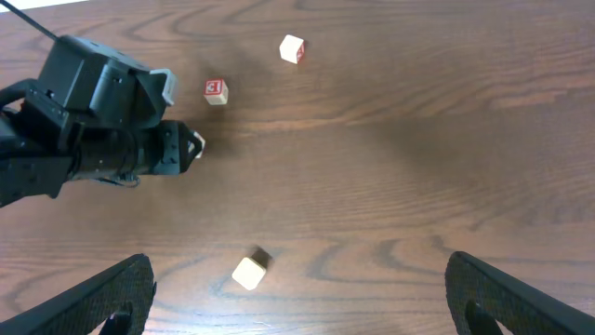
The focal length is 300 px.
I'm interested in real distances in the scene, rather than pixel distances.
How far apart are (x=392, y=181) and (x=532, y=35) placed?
0.350 metres

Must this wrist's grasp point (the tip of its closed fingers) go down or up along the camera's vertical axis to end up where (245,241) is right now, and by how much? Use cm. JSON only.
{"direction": "down", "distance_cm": 7.3}

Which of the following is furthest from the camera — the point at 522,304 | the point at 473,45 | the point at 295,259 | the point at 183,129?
the point at 473,45

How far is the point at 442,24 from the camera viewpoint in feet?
1.700

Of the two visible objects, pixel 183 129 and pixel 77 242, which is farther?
pixel 77 242

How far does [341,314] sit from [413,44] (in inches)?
17.39

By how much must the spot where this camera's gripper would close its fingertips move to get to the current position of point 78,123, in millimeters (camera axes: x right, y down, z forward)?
(-178, -70, 152)

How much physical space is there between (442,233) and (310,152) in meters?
0.218

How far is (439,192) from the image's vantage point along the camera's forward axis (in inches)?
16.92

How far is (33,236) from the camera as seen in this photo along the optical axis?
46.2 cm

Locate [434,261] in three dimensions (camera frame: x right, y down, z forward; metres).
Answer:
(0.187, 0.127, 0.402)

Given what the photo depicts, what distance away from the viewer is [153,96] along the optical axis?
29.6 cm

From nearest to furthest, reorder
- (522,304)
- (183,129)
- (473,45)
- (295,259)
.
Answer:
(522,304), (183,129), (295,259), (473,45)

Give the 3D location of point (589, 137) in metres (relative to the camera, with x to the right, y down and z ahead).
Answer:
(0.428, -0.042, 0.434)

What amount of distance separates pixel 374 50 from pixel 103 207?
50.8 centimetres

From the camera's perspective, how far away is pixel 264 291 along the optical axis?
0.409 meters

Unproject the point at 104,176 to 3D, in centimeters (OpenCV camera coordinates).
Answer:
(-18.9, 1.0, 29.8)

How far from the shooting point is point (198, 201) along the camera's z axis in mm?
457

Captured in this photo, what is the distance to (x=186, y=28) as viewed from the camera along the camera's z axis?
0.566 metres

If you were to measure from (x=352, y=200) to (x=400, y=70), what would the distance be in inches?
9.24

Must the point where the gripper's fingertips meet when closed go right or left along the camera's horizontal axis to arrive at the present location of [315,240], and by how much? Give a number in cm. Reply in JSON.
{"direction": "right", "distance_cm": 3.0}

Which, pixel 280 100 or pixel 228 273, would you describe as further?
pixel 280 100

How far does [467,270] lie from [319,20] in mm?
548

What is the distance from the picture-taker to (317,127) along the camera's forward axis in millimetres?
478

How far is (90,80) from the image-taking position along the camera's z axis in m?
0.239

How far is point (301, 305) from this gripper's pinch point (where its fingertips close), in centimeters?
34.0
